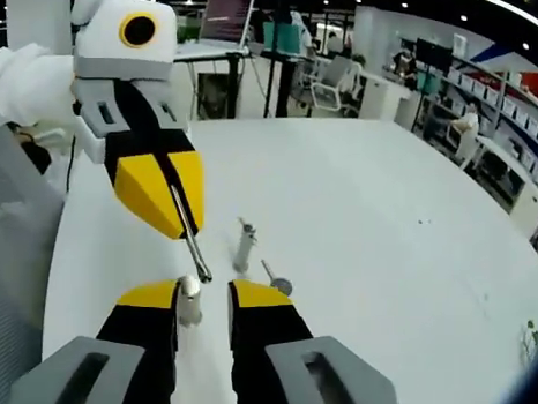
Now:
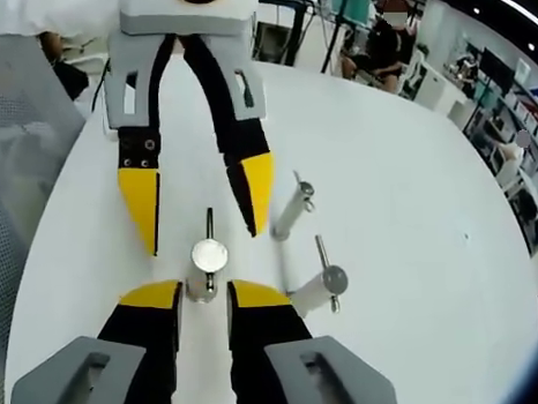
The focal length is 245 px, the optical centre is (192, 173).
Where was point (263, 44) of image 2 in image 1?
[206, 94]
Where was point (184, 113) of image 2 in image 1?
hidden
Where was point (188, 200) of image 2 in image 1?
[160, 255]
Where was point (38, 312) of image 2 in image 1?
hidden
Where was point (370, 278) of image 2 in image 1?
[326, 283]
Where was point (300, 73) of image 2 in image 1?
[239, 123]
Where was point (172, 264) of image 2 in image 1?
hidden
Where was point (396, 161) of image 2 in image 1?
[337, 181]
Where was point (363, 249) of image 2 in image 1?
[314, 263]
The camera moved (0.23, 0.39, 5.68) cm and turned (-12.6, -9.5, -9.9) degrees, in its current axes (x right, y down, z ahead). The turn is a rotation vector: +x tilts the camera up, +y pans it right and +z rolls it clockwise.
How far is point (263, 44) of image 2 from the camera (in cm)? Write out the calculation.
In image 1: (206, 94)
Lens distortion: too large to triangulate
Depth ≈ 196.5 cm
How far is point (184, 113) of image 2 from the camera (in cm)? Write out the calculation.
In image 1: hidden, so can't triangulate
Depth ≈ 33.0 cm
